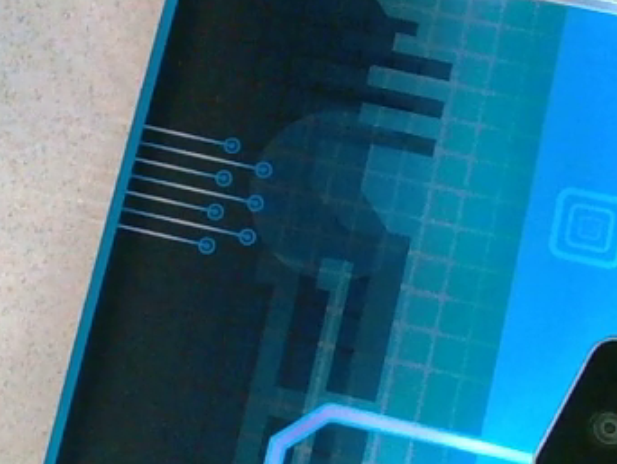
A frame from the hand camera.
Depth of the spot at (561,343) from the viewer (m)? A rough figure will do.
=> Approximately 0.71 metres
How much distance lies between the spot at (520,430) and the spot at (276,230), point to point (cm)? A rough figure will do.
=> Approximately 32 centimetres
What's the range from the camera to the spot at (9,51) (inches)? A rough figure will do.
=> Approximately 17 inches
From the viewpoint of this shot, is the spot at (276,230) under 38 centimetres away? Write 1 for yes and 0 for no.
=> 0
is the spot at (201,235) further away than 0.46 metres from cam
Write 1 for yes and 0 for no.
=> 1
